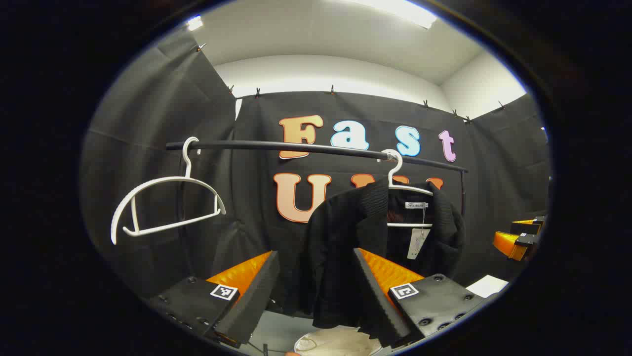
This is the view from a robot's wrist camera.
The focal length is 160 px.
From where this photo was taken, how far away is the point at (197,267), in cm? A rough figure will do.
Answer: Approximately 51 centimetres.
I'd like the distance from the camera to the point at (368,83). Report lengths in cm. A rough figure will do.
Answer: I'd say 103 centimetres.
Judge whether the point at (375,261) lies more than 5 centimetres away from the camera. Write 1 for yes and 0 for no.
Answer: 1
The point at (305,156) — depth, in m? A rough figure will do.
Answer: I'd estimate 0.93 metres.
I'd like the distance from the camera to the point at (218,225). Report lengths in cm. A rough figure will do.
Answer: The depth is 73 centimetres.
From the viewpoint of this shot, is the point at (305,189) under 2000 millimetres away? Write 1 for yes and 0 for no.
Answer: 1
